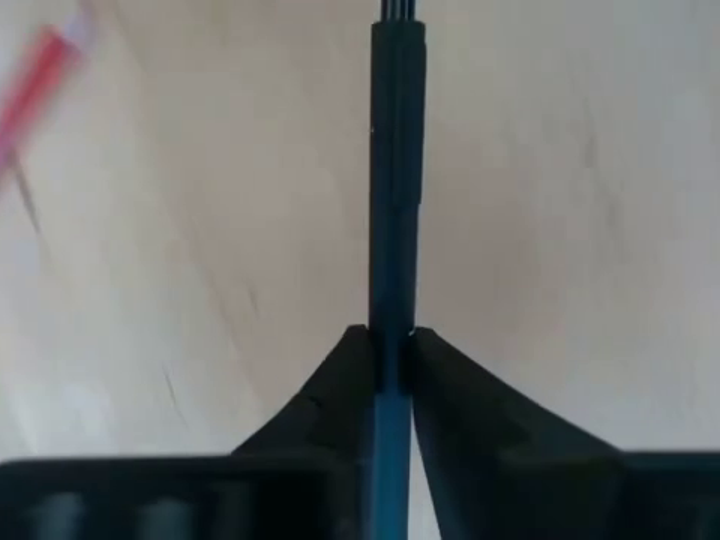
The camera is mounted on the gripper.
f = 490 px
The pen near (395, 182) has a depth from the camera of 9.8 cm.
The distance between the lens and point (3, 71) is 14.9 cm.
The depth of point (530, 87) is 12.6 cm.
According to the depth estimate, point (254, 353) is 14.8 cm from the camera.
